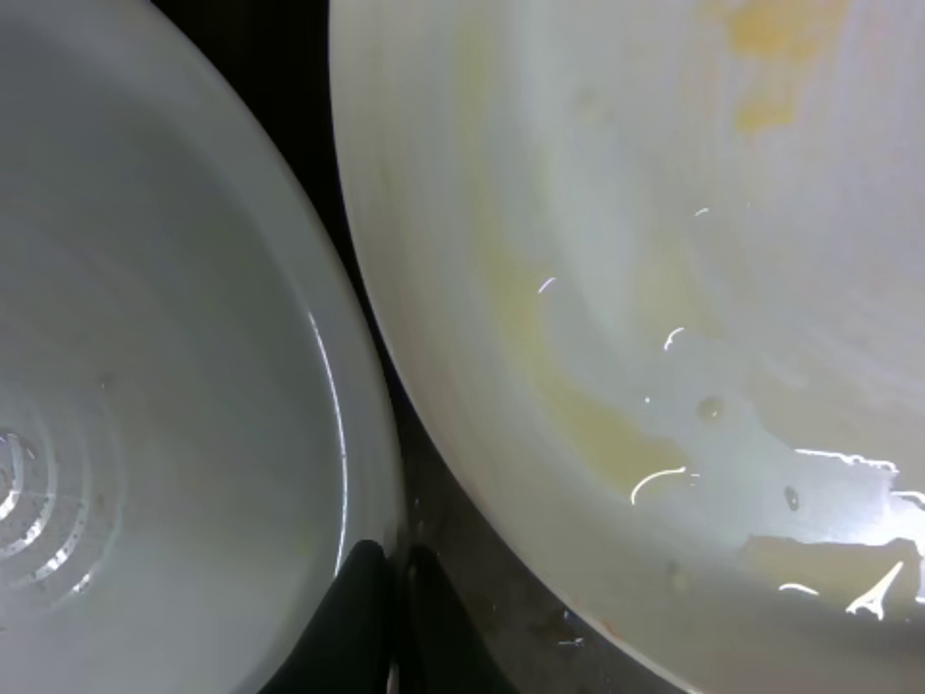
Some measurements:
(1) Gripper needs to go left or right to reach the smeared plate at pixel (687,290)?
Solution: Right.
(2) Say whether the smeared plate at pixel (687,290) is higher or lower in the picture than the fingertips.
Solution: Higher.
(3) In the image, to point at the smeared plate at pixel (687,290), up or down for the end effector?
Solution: Up.
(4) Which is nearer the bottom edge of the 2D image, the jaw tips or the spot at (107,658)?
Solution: The spot at (107,658).
